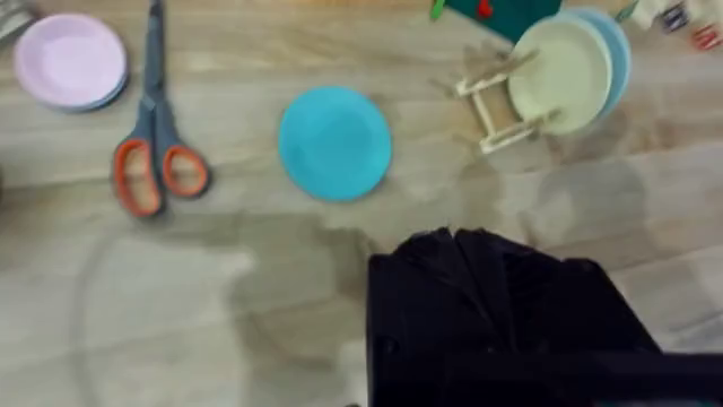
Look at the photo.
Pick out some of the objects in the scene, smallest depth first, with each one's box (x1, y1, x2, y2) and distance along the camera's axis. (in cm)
- pink plate: [15, 15, 127, 110]; 35.0 cm
- scissors with orange handles: [112, 0, 211, 218]; 37.1 cm
- blue plate: [561, 8, 631, 118]; 38.2 cm
- cream plate: [508, 16, 612, 135]; 40.6 cm
- blue plate: [279, 87, 392, 201]; 41.4 cm

